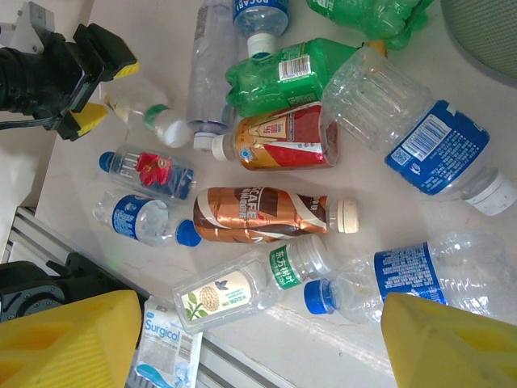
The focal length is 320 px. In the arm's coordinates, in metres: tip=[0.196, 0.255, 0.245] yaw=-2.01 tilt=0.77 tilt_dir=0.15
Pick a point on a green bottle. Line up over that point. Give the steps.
Green bottle: pixel (292, 77)
Where the gripper would land: (369, 267)
Gap right in the picture: about -0.059 m
Gap up in the picture: about 0.172 m
Picture right, in the arm's axes = (cos(yaw), sin(yaw)) = (cos(-2.01), sin(-2.01)) = (-0.425, -0.905)
Picture up, in the arm's axes = (-sin(yaw), cos(yaw)) = (0.905, -0.425)
Move = gap right * picture right + gap up * picture up = -0.059 * (-0.425, -0.905) + 0.172 * (0.905, -0.425) = (0.181, -0.020) m
Goal = tip + move = (0.196, 0.255) + (0.181, -0.020) = (0.377, 0.235) m
Distance to move = sqrt(0.181^2 + (-0.020)^2) = 0.182 m
Already lined up (within 0.02 m)? 0.182 >= 0.02, so no
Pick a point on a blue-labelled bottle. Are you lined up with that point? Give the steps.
Blue-labelled bottle: pixel (164, 177)
Where the gripper would land: (369, 267)
Gap right in the picture: about -0.229 m
Gap up in the picture: about 0.096 m
Picture right, in the arm's axes = (cos(yaw), sin(yaw)) = (cos(-2.01), sin(-2.01)) = (-0.425, -0.905)
Picture up, in the arm's axes = (-sin(yaw), cos(yaw)) = (0.905, -0.425)
Move = gap right * picture right + gap up * picture up = -0.229 * (-0.425, -0.905) + 0.096 * (0.905, -0.425) = (0.184, 0.166) m
Goal = tip + move = (0.196, 0.255) + (0.184, 0.166) = (0.380, 0.421) m
Distance to move = sqrt(0.184^2 + 0.166^2) = 0.248 m
Lined up (within 0.02 m)? 0.248 >= 0.02, so no
